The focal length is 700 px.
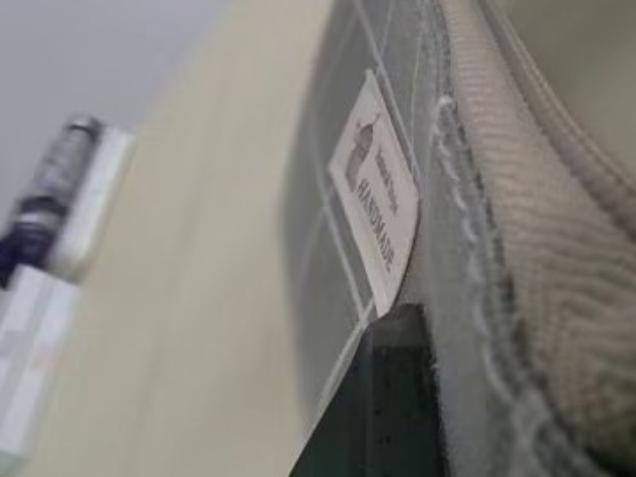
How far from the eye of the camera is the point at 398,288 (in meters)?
0.110

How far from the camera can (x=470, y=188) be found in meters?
0.068

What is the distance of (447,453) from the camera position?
0.062 m

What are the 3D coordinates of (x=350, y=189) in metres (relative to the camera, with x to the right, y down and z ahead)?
(0.007, -0.010, 0.144)

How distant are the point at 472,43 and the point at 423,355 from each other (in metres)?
0.041

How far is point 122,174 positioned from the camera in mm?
715

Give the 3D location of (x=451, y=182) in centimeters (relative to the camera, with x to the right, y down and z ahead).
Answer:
(1.4, -0.6, 7.4)

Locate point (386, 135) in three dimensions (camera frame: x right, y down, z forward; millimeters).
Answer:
(13, -19, 129)

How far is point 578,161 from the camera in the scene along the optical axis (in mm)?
63

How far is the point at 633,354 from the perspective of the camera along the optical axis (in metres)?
0.052

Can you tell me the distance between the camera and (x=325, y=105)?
0.580 feet

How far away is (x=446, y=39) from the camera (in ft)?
0.310

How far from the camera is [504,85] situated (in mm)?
76

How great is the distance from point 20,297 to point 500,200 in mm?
578
